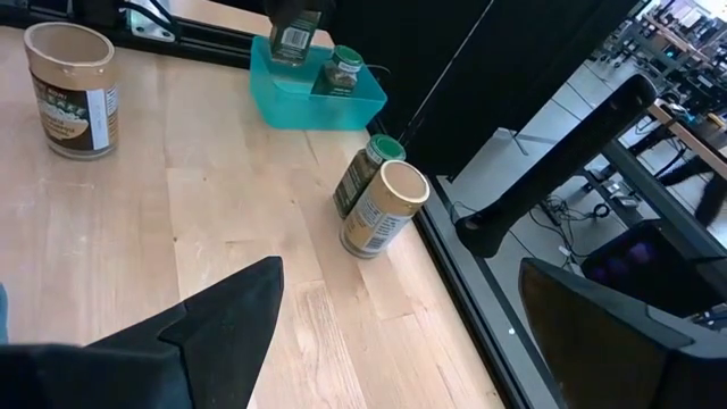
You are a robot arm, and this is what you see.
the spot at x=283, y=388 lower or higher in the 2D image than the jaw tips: Lower
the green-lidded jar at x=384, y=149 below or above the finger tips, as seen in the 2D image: Above
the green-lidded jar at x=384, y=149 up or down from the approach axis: Down
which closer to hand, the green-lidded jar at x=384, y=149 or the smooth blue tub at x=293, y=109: The green-lidded jar
